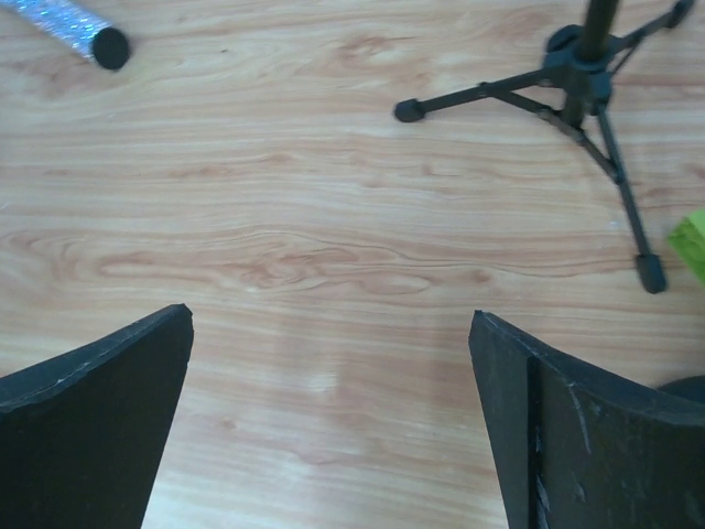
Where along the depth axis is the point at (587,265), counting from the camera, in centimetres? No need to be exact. 28
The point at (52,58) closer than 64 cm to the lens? Yes.
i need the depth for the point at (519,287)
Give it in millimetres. 281
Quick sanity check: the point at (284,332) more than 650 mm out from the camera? No.
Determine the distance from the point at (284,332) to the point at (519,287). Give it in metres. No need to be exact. 0.15
